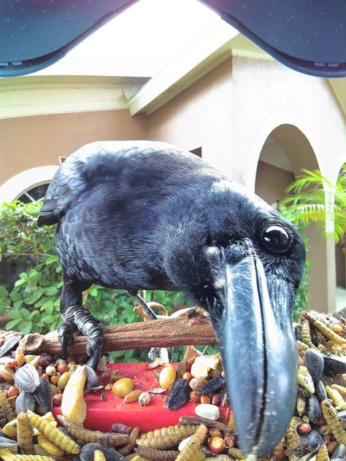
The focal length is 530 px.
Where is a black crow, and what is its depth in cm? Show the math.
Position in the image: (185, 254)
Opposite edges: (75, 154), (294, 401)
Span in the image = √((294 - 75)² + (401 - 154)²) = 330 px
Real span ≈ 18.0 cm
Distance from the camera = focal length · real span / span in the image = 530 · 18.0 / 330 = 28.9 cm
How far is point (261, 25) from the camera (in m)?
0.24
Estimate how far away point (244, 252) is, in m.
0.26
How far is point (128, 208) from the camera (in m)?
0.33
